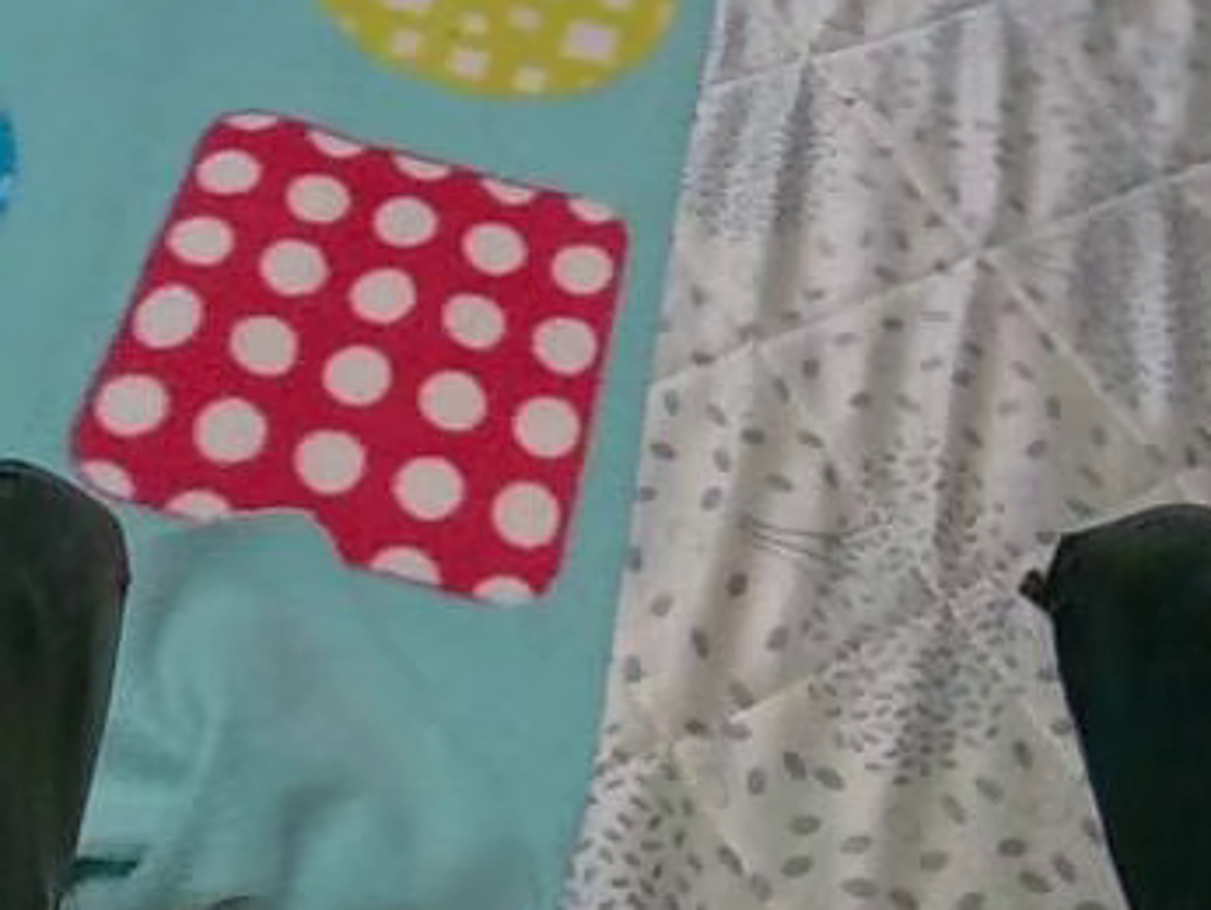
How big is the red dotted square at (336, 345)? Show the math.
Real size ≈ 13.9 cm
Opposite edges: (137, 291), (593, 415)
Apparent size = √((593 − 137)² + (415 − 291)²) = 473 px
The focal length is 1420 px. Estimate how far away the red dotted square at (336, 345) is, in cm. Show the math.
Depth = focal length × real size ÷ apparent size = 1420 × 13.9 ÷ 473 = 41.7 cm
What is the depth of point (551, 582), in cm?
39.7
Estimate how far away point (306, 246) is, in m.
0.43
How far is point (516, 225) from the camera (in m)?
0.46
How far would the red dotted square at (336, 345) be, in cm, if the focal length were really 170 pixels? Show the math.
Depth = focal length × real size ÷ apparent size = 170 × 13.9 ÷ 473 = 5.0 cm
